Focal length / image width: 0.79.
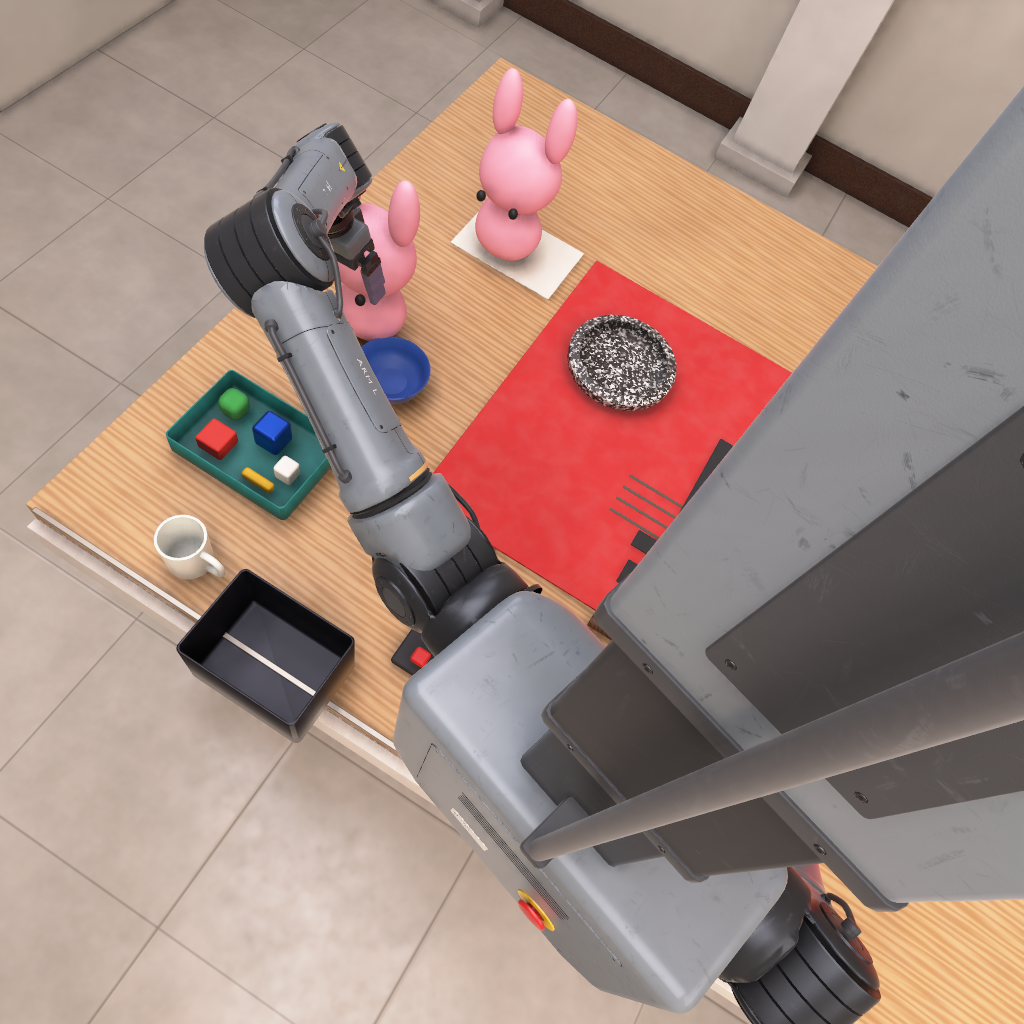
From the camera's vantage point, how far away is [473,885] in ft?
6.215

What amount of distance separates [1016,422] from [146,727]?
2.080 m

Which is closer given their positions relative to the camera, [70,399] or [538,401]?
[538,401]

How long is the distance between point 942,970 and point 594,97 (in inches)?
120.29

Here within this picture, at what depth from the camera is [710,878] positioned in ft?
2.077

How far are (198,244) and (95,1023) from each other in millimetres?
2088

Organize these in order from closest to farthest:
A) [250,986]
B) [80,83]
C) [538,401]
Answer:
[538,401] < [250,986] < [80,83]

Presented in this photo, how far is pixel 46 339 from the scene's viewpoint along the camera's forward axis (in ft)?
7.634

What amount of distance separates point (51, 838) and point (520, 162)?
5.642 feet

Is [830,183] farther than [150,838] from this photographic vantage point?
Yes

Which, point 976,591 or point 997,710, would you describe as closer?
point 997,710

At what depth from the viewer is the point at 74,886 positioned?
5.774ft

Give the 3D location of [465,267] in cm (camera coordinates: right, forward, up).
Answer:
(-9.6, 168.7, 50.4)

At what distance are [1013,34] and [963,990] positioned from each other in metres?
2.742

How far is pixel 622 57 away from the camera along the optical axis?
3.259 meters

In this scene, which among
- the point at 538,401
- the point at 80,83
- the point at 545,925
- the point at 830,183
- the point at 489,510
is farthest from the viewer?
the point at 830,183

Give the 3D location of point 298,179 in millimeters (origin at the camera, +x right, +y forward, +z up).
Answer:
(-219, 838, 341)

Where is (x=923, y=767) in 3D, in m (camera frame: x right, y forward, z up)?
(0.115, 0.229, -0.072)

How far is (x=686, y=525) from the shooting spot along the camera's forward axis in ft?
0.825

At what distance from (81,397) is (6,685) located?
0.805 metres

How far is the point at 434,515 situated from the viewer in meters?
0.768

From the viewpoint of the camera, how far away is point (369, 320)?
4.828ft

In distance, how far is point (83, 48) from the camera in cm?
280.8
